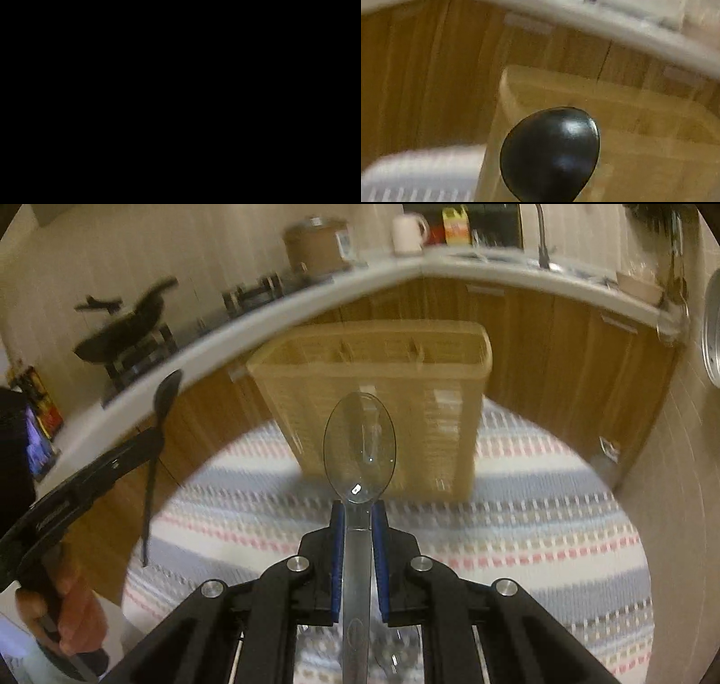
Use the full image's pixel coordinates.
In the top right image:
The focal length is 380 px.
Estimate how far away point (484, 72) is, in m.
1.158
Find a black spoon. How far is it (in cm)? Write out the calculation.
Position in the image: (550, 165)
Edge pixels: (516, 198), (584, 111)
Apparent size = √((584 - 516)² + (198 - 111)²) = 110 px
Actual size ≈ 3.9 cm
Depth = focal length · actual size / apparent size = 380 · 3.9 / 110 = 13.5 cm
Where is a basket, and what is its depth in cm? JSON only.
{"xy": [645, 168], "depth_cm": 24.3}
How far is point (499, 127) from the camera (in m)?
0.232
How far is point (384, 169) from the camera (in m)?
0.360
